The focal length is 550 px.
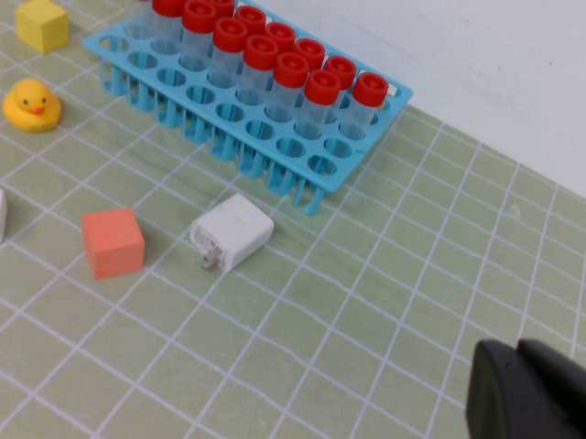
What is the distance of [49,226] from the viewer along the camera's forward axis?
42.8cm

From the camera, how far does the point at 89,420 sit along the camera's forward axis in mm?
348

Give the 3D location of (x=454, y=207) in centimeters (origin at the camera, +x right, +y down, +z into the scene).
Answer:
(17.0, -1.9, 55.8)

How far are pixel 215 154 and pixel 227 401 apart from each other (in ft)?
0.774

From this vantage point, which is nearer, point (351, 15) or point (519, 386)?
point (519, 386)

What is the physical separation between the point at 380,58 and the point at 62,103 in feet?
1.132

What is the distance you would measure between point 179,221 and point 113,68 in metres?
0.167

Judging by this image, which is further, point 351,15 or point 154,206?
point 351,15

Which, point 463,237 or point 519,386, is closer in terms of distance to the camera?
point 519,386

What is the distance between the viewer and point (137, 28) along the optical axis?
0.507 m

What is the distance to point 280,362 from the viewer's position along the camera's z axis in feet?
1.328

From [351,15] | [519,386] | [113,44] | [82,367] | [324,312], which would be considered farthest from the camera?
[351,15]

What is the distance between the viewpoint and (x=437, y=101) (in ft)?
2.080

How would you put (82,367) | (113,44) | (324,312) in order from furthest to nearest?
(113,44) > (324,312) > (82,367)

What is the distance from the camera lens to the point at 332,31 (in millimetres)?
642

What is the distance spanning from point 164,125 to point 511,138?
1.241ft

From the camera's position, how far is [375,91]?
0.469 m

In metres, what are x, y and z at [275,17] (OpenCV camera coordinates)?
(-0.012, -0.237, 0.631)

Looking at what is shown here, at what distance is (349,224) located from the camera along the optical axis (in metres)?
0.508

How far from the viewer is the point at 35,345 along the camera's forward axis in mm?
369

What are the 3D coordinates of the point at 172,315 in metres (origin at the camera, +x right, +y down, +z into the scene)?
(-0.083, 0.066, 0.407)

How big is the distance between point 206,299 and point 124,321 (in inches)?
2.41

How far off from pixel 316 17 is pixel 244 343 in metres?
0.408
